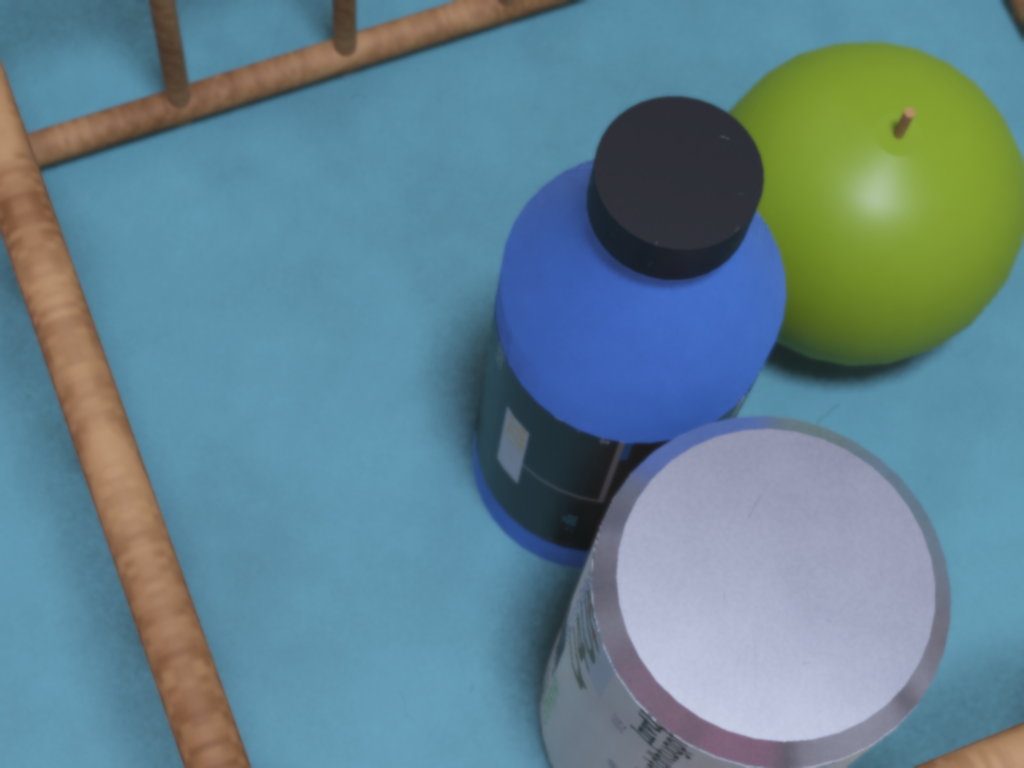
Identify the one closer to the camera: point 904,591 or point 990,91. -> point 904,591
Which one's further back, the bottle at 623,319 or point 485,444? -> point 485,444
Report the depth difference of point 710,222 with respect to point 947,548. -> -14.7 cm
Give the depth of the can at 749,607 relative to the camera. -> 35.8 cm
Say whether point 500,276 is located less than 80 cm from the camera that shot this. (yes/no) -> yes
